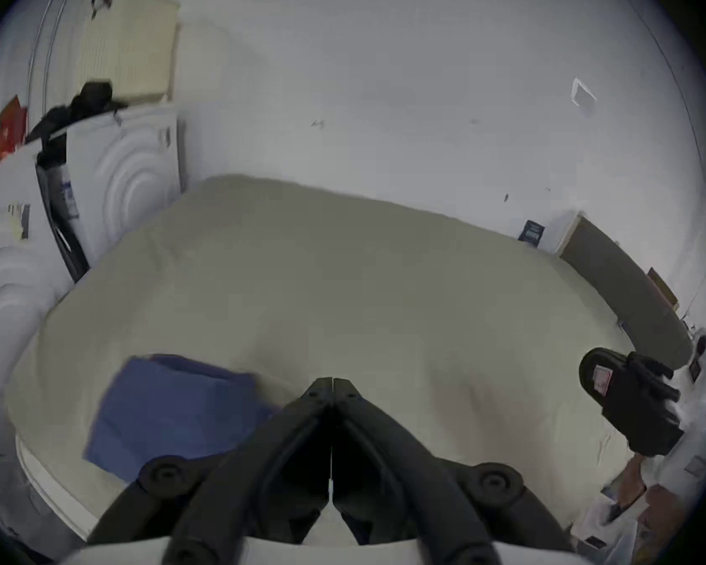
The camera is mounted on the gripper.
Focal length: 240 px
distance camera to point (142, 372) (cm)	22.8
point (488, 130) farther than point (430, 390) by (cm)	47.3
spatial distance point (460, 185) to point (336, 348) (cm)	98.8
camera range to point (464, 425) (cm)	30.0
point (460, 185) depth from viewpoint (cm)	98.7
